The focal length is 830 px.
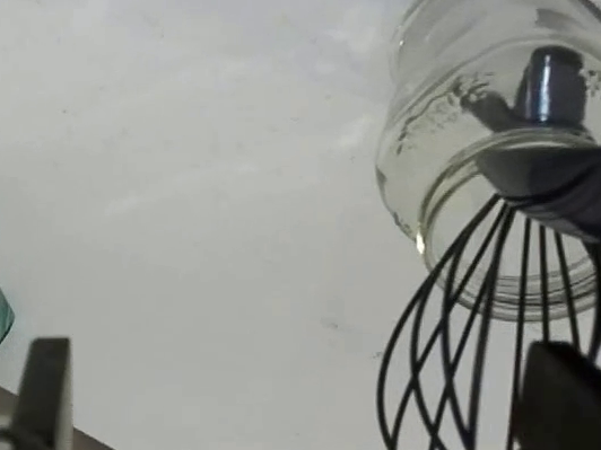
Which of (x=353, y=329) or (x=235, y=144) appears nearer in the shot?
(x=235, y=144)

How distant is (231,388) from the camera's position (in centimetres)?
54.9

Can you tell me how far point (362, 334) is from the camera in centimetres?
51.2

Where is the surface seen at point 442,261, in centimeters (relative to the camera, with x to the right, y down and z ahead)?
(4.2, 1.1, 26.4)

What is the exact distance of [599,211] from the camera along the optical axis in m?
0.195

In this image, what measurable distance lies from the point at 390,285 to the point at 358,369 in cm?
6.6

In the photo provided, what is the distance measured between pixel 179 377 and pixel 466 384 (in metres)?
0.181

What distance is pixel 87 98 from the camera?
17.84 inches

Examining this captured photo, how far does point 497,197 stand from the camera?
247mm

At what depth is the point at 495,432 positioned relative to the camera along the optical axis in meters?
0.541

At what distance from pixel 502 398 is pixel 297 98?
0.741 feet

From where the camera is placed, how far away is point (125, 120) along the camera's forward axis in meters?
0.457

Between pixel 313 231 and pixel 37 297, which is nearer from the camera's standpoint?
pixel 313 231

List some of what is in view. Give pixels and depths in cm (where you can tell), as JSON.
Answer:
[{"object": "whisker", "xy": [486, 355]}, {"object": "jar", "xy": [454, 122], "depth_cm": 27.4}]

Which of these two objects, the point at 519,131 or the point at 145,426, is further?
the point at 145,426

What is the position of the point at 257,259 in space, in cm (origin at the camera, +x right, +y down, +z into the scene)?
(-2.6, 2.1, 49.3)

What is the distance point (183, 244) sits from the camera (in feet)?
1.621

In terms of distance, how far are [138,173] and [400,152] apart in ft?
0.753
